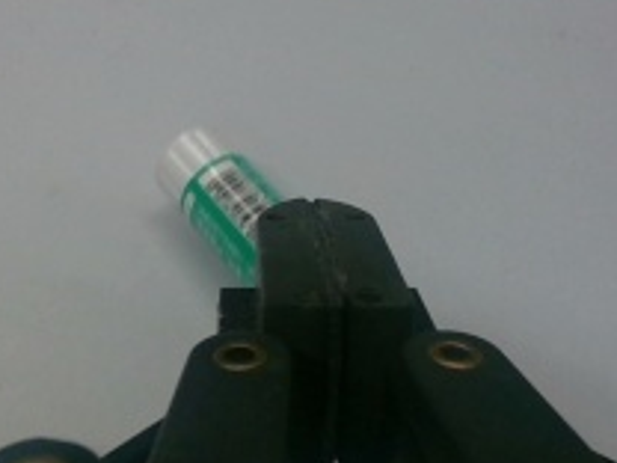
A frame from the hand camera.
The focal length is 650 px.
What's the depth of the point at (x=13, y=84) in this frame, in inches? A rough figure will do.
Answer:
about 9 in
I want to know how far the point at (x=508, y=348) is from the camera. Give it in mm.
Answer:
about 176 mm
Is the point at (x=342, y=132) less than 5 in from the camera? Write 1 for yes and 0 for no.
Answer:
0
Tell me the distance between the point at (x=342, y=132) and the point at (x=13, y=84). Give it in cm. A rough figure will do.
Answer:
about 12 cm
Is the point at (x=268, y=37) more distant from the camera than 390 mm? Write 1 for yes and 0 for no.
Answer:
0
